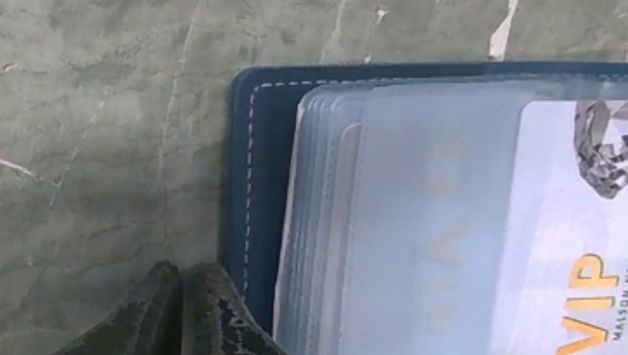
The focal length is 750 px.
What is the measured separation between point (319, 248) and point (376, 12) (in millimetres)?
49

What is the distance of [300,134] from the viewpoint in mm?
145

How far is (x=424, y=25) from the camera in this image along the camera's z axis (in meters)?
0.16

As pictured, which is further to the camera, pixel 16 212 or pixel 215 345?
pixel 16 212

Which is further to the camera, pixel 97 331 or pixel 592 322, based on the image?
pixel 592 322

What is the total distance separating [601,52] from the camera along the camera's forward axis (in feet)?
0.60

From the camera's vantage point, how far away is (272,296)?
15.2 centimetres

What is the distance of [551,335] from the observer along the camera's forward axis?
7.14 inches

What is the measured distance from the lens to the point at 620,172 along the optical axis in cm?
17.4

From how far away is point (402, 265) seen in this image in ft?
0.51

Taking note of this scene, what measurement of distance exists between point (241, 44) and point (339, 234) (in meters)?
0.04

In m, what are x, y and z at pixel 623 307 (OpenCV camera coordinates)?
(0.072, 0.031, 0.187)

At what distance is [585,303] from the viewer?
182 mm

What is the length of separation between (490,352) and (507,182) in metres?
0.04

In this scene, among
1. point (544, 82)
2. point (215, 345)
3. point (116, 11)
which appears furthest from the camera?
point (544, 82)

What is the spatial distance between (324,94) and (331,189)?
0.060 feet

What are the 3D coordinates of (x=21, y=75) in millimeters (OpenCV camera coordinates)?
(-51, -18, 125)

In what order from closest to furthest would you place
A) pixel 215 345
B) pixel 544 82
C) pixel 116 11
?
pixel 215 345 → pixel 116 11 → pixel 544 82

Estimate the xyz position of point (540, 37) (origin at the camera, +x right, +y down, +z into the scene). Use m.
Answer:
(0.049, -0.031, 0.173)

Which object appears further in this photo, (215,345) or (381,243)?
(381,243)

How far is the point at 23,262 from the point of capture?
13.5cm

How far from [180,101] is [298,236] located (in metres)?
0.04
